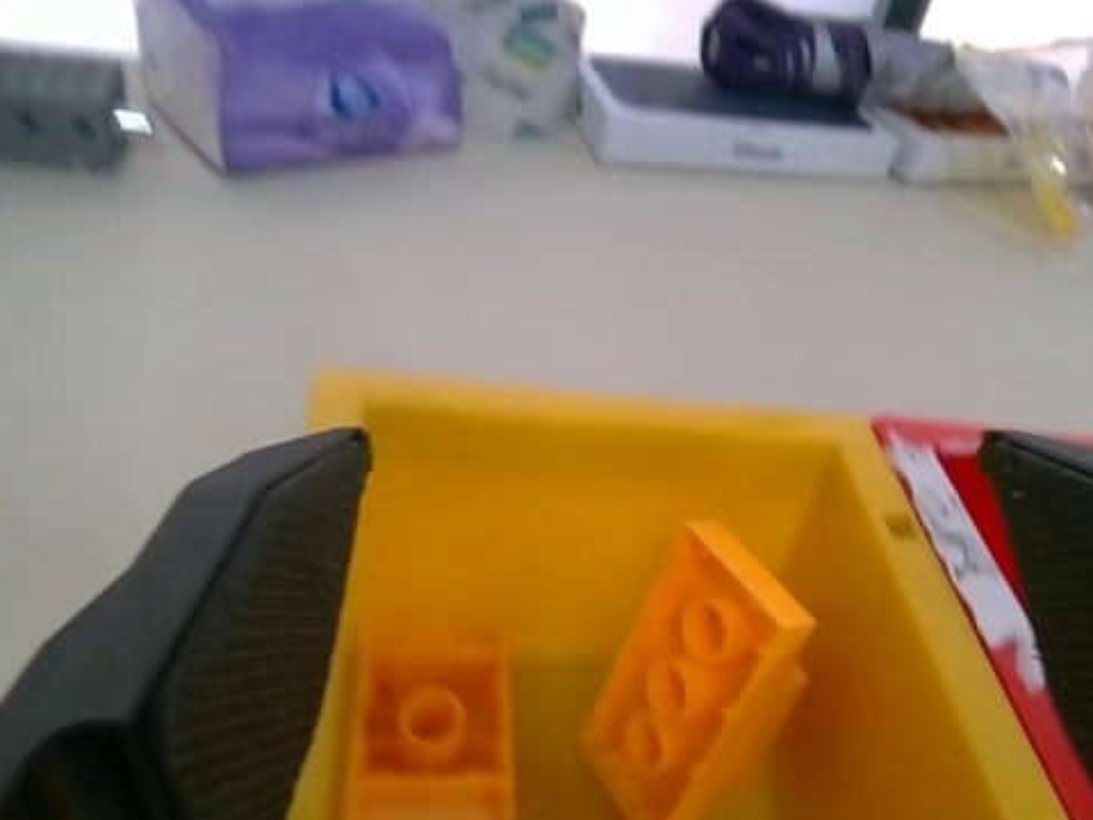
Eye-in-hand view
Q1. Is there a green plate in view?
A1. no

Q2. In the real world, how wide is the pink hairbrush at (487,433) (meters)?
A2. pink hairbrush not visible

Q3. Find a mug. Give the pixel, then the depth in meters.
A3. not in this picture

